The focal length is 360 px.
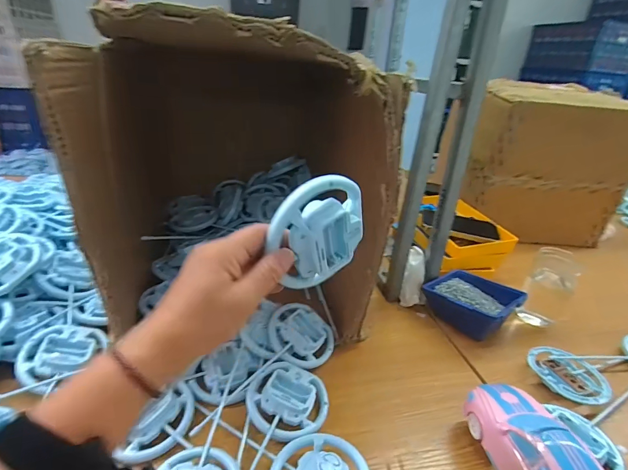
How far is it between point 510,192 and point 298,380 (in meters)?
0.86

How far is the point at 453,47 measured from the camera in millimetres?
496

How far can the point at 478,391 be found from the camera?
43.9 centimetres

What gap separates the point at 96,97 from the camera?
42.7cm

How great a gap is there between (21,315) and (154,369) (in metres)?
0.45

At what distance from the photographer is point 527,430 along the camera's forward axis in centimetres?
36.8

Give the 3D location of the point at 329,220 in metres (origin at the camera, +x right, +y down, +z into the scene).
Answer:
(0.013, -0.011, 0.286)

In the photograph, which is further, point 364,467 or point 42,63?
point 364,467

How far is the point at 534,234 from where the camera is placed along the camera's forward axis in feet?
3.43

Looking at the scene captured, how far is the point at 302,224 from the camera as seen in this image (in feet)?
0.92

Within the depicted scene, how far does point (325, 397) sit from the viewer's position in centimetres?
47.7

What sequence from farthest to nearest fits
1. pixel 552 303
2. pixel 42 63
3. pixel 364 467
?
pixel 552 303, pixel 364 467, pixel 42 63

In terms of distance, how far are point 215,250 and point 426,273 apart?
51.0 cm

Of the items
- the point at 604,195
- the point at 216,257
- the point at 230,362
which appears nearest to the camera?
the point at 216,257

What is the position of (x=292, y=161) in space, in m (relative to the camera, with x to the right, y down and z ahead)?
(-0.050, -0.174, 0.842)

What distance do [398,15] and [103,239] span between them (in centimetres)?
71.1

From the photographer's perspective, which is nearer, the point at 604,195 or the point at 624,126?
the point at 624,126

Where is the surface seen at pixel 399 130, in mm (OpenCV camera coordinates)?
(104, -127, 431)

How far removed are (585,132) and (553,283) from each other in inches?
15.16

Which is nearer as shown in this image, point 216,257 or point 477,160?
point 216,257

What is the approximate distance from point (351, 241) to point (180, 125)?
0.61 meters

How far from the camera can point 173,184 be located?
2.743ft

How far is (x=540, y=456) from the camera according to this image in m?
0.34
